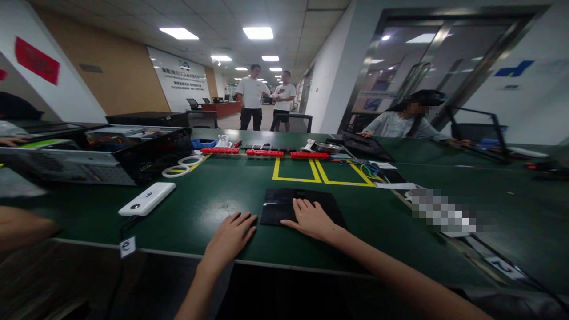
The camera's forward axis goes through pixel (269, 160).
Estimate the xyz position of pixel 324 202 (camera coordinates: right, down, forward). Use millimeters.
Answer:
(165, 169, 430)

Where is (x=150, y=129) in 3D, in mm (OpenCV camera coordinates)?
(-611, -210, 732)

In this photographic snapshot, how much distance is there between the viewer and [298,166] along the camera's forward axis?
68.0 centimetres

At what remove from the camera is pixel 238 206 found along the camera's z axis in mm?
427

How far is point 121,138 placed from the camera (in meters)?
0.65

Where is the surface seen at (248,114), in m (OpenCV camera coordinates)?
(-0.451, -1.301, 3.057)

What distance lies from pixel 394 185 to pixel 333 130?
2510mm

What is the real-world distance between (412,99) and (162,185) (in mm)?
1606

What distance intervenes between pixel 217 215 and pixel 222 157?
0.43 meters

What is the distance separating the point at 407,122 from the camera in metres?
1.31

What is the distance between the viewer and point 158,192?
0.44 metres

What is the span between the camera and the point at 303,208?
37.6 cm

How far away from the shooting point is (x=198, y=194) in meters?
0.48

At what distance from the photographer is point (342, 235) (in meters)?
0.29

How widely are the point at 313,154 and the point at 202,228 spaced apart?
61.7 centimetres

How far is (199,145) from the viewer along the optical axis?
0.85 m

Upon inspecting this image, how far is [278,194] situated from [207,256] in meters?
0.26

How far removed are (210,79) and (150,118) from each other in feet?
27.67
